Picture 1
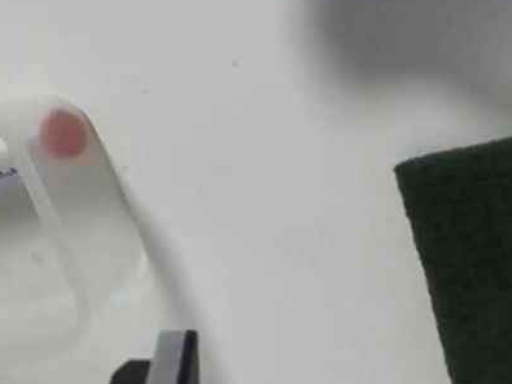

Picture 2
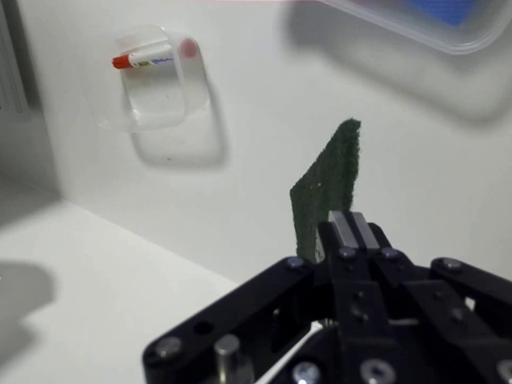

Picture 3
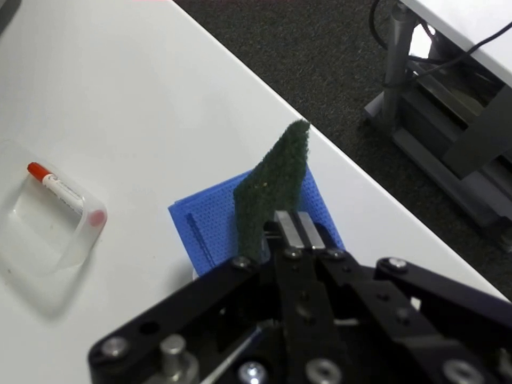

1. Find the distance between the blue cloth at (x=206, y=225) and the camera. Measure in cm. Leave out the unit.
32.6
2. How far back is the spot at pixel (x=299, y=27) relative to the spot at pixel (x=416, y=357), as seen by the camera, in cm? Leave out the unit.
129.8
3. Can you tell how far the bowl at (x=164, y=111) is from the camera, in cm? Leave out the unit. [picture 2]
51.4
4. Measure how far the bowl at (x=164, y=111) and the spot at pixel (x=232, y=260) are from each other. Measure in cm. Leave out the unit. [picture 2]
22.0
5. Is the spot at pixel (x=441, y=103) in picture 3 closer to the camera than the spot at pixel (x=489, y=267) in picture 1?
nope
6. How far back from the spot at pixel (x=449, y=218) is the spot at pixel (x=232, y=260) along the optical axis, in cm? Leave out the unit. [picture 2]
18.8
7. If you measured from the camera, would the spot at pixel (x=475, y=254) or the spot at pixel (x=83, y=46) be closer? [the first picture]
spot at pixel (x=475, y=254)
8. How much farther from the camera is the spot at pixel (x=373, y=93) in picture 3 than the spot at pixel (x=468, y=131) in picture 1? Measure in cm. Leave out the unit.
98.0
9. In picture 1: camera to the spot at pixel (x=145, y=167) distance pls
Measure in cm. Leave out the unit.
37.7
